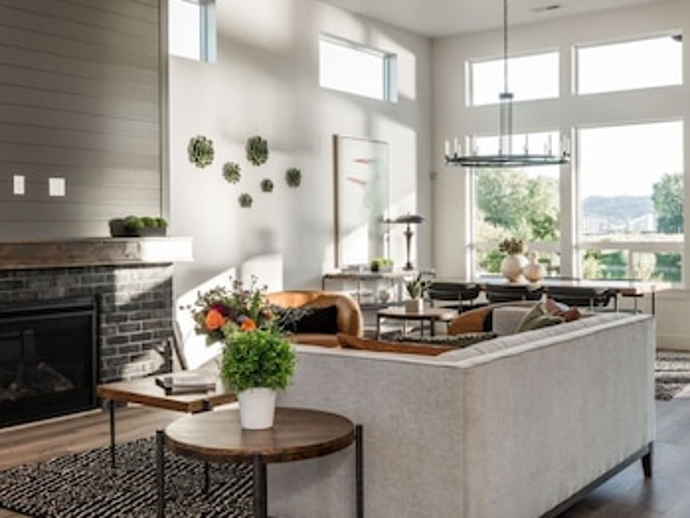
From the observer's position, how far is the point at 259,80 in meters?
7.83

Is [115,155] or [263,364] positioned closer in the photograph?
[263,364]

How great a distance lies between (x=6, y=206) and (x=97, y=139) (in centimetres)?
85

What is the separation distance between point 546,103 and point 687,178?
1.73 metres

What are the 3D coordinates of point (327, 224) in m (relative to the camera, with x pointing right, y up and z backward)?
(-0.18, 0.34, -8.64)

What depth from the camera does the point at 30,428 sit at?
547 centimetres

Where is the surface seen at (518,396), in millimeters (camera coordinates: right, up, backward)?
(596, -471, -3021)

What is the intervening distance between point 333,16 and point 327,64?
47 cm

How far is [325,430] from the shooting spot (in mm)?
2713

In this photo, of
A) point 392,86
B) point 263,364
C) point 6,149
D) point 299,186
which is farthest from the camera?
point 392,86

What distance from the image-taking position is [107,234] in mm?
6096

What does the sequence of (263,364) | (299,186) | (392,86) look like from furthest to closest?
(392,86) → (299,186) → (263,364)

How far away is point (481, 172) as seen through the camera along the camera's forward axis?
1034 cm

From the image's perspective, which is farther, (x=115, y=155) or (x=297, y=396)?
(x=115, y=155)

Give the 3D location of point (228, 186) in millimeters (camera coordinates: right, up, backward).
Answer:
(-992, 614, -7460)

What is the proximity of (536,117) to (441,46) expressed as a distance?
1.49m

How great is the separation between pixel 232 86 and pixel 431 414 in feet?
17.3

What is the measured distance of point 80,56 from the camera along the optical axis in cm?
588

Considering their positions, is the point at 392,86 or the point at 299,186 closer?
the point at 299,186

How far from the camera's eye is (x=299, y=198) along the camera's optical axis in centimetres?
829

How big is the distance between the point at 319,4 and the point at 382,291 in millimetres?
2905

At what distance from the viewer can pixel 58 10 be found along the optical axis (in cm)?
575

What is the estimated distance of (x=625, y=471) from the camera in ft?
14.5
